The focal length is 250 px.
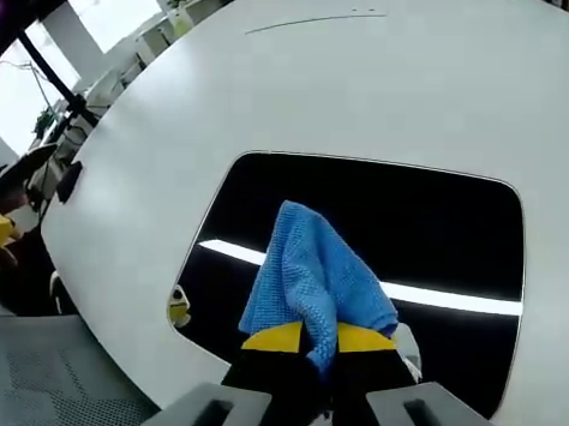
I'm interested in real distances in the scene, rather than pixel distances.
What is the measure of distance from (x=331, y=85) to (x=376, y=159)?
0.113 meters

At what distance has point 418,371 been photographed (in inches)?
3.75

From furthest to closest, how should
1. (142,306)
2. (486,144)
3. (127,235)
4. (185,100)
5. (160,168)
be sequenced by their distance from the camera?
(185,100) → (160,168) → (127,235) → (142,306) → (486,144)

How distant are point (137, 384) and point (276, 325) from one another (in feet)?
0.528

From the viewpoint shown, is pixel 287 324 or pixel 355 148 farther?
pixel 355 148

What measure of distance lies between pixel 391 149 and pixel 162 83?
0.507 metres

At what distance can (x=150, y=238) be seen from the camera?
0.219 meters

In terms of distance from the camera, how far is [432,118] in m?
0.173

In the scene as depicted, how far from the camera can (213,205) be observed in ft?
0.667

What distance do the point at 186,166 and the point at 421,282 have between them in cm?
23.7

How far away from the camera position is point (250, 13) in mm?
553

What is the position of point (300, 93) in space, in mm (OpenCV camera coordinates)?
(15, -127, 246)

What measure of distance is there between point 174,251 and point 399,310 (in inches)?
6.89

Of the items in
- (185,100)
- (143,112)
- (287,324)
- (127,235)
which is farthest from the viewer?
(143,112)

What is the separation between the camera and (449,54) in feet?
0.685

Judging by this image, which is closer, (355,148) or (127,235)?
(355,148)

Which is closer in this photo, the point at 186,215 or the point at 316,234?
the point at 316,234

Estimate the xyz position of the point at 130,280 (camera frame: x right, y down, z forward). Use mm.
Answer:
(-149, 64, 205)

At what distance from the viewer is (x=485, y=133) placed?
14.8 cm

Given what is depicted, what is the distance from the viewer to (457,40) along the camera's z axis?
22.0 centimetres

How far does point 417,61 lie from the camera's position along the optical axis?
21.6cm

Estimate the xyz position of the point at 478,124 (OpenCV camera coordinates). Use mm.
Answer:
(159, -75, 155)

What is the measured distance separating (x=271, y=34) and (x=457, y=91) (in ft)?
1.151
